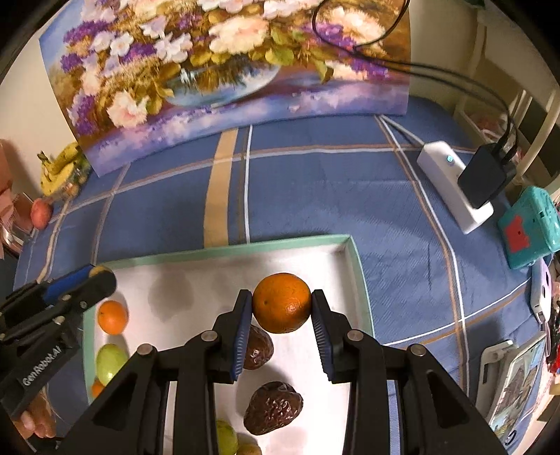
pixel (x=141, y=117) distance to camera = 10 in
pixel (x=279, y=179) observed depth = 9 in
pixel (x=405, y=130) depth value = 9 in
farthest of pixel (x=187, y=275) and pixel (x=295, y=342) = Pixel (x=187, y=275)
